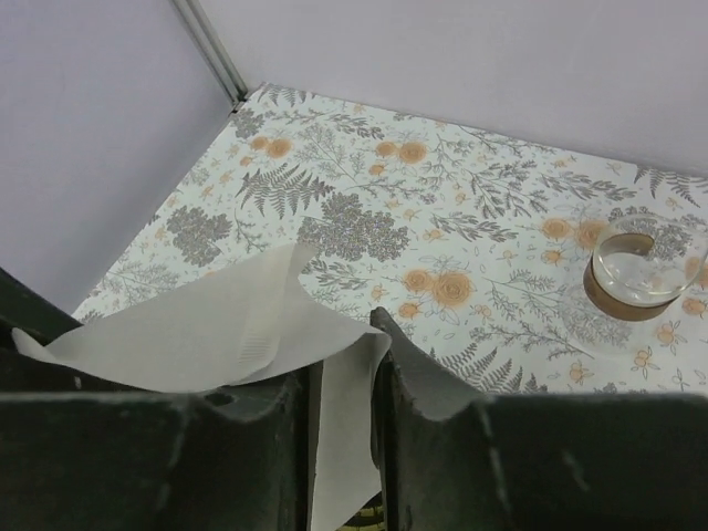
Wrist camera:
At what distance from the camera does the spot at 446,90 appear (millimetres)?
=> About 581 millimeters.
Tell me how far into the scene the spot at 29,507 sits, measured from the camera. Report lengths in millimetres.
=> About 29 millimeters.
Measure the straight-line distance from the spot at 34,386 to the spot at 446,90. Report lengths in millimetres.
=> About 592 millimeters.
Could you estimate how far the spot at 435,308 is from the camera (millimetres)?
=> About 495 millimeters.
Is the spot at 201,217 nearer to the point the photo was taken from than the spot at 475,66?
=> Nope.
What depth does the camera see the spot at 533,200 at (millimetres)?
=> About 528 millimeters.
depth from camera for the spot at 34,386
Report lengths in millimetres.
=> About 87 millimeters.
